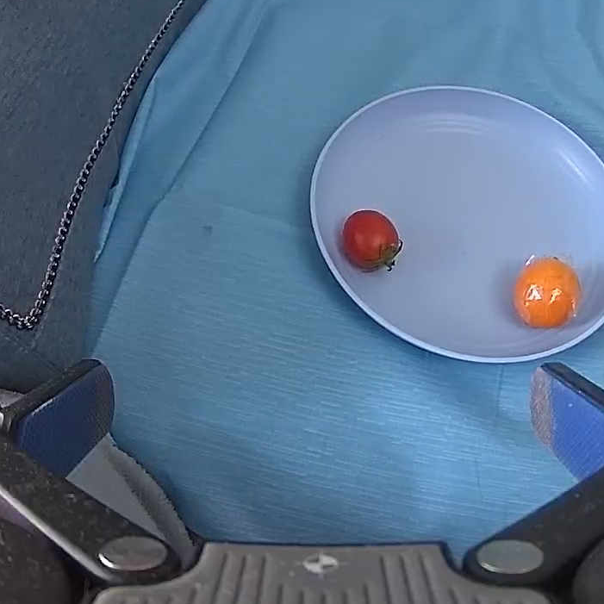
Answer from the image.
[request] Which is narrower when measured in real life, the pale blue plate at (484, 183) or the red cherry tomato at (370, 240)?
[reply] The red cherry tomato
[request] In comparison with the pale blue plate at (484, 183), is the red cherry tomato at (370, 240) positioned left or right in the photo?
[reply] Left
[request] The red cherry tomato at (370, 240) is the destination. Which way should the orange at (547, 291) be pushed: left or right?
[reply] Left
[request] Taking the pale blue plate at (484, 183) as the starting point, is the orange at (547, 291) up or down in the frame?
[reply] Down
